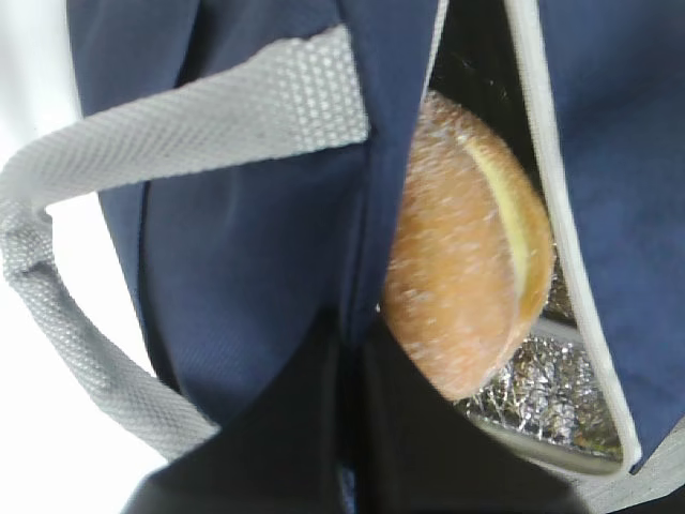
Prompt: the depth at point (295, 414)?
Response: 0.075 m.

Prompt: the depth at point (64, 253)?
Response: 0.275 m.

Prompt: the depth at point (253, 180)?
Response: 0.120 m.

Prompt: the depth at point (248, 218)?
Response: 0.124 m.

